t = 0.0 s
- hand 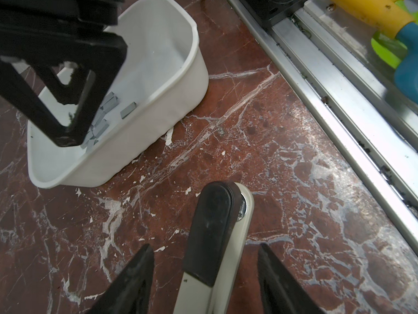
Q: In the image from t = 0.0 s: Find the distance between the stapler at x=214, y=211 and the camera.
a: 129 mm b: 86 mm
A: a
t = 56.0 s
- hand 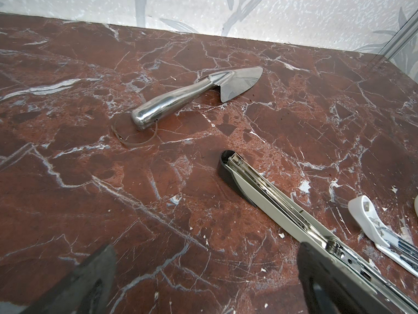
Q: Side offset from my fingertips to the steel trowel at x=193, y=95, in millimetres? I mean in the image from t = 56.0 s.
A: Left: 14 mm
